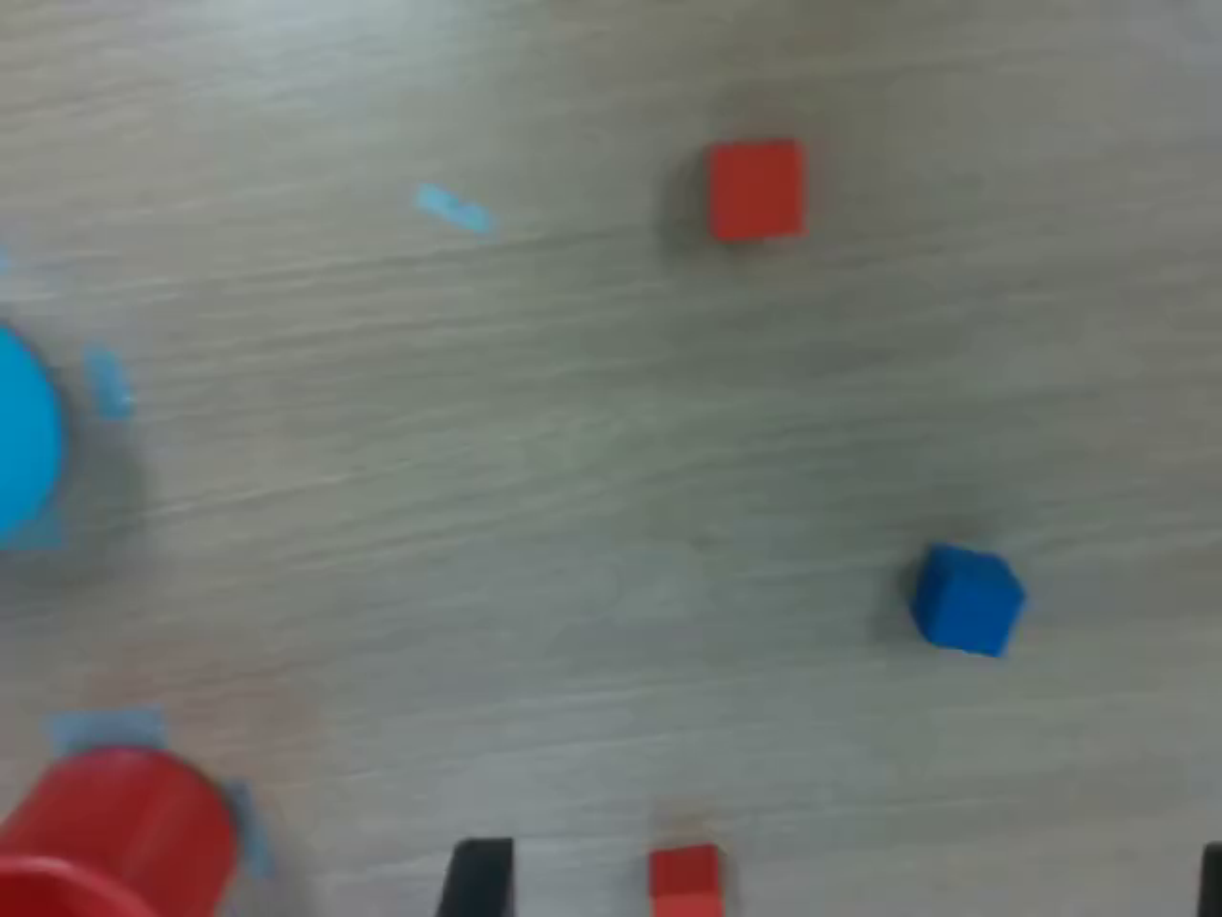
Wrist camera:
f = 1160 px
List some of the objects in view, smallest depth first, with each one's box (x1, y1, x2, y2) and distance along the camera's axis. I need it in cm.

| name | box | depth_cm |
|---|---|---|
| red cube | [710, 139, 806, 241] | 33.0 |
| blue cube | [911, 544, 1025, 657] | 37.3 |
| red cup | [0, 747, 239, 917] | 38.3 |

